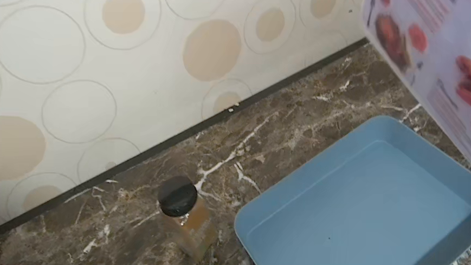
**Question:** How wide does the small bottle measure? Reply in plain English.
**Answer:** The breadth of the small bottle is about 49 mm.

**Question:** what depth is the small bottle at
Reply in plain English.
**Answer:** The camera is separated from the small bottle by 397 mm.

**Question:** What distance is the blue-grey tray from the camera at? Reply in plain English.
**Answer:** The camera's distance to the blue-grey tray comes out to 447 mm.

